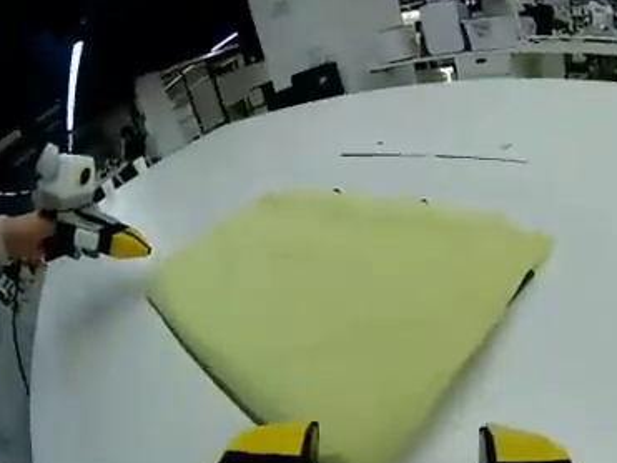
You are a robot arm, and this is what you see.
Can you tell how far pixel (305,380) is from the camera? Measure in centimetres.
Approx. 18.0 centimetres

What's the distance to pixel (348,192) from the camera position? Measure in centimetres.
Approx. 38.6 centimetres

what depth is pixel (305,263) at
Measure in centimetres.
Approx. 28.3 centimetres

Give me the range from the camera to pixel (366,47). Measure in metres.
Approx. 2.713 metres

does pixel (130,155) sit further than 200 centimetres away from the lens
Yes

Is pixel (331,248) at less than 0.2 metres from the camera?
No

